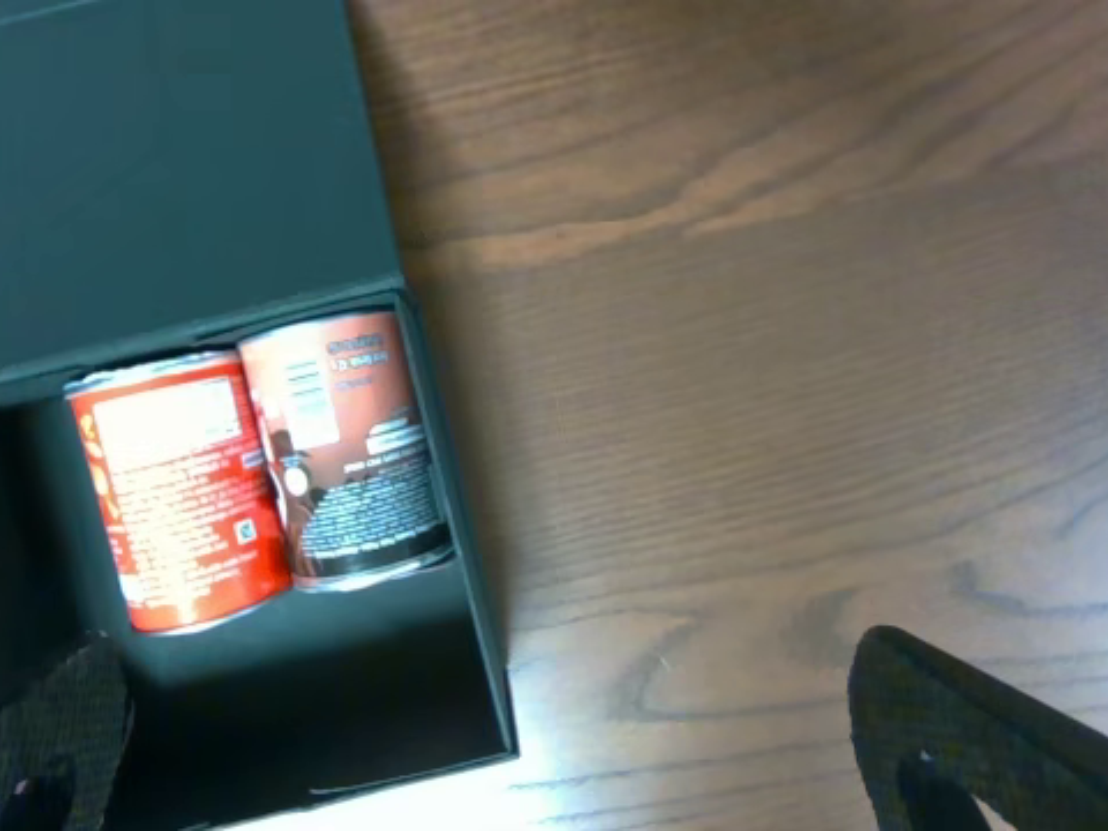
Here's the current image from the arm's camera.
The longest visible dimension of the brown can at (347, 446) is 4 inches.
